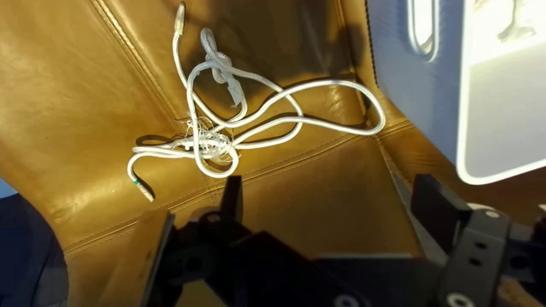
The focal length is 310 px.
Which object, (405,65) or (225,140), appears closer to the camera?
(405,65)

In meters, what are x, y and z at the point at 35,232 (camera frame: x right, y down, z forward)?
(-1.044, 0.348, 1.378)

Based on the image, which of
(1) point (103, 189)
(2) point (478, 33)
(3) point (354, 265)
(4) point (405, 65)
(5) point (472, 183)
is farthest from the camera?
(1) point (103, 189)

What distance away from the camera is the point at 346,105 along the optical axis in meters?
0.36

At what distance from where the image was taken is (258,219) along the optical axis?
0.35m

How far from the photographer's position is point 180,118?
1.177ft

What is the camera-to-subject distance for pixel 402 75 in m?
0.27

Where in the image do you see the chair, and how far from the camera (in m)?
(85,140), 0.360 m

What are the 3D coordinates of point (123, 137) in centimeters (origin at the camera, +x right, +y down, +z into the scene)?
(-17.3, -1.8, 36.3)

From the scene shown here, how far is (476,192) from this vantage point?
1.015 feet

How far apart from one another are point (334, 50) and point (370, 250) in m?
0.20

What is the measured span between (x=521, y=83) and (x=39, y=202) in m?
0.55

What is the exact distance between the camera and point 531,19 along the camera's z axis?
0.33 meters

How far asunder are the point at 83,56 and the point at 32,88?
0.221 feet

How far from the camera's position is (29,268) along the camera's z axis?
142.6cm

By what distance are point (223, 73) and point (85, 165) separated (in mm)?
205

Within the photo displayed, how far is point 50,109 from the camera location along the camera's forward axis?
0.34m

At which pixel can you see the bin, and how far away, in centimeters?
(409, 93), 26.6 centimeters

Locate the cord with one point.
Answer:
(298, 119)

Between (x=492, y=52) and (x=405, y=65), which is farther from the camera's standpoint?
(x=492, y=52)
